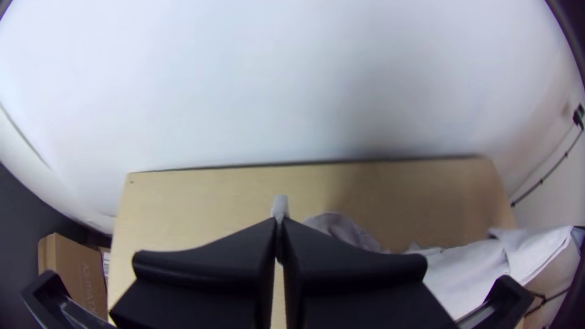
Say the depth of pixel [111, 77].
Approximately 22.9 cm.
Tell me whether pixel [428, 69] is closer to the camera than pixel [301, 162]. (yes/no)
Yes.
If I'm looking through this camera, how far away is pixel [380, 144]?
Approximately 45.8 cm.
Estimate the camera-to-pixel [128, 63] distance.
Approximately 22.0 cm.
